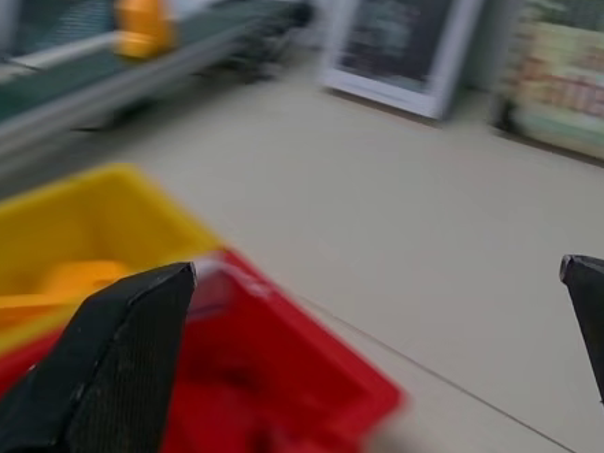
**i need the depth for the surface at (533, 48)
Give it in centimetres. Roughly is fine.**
50 cm

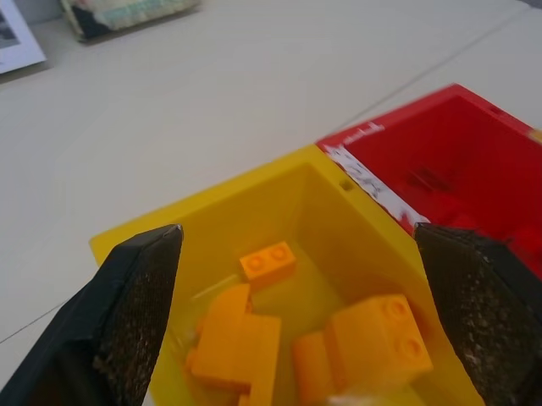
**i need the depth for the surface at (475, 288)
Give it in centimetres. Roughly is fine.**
7 cm

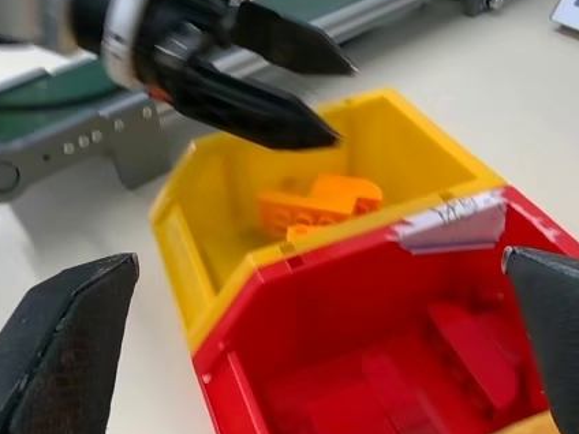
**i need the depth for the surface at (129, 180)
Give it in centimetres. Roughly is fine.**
39 cm

